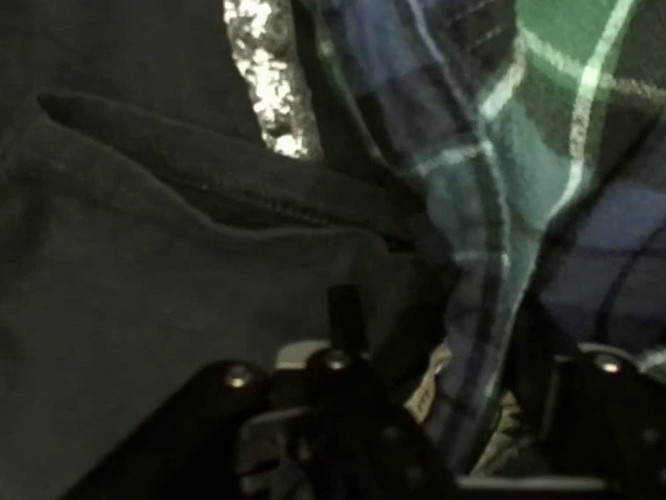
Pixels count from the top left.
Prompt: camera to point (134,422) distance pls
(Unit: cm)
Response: 19.6 cm

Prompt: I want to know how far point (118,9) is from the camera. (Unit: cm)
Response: 15.8 cm

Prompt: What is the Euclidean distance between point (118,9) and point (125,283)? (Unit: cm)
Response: 7.2 cm

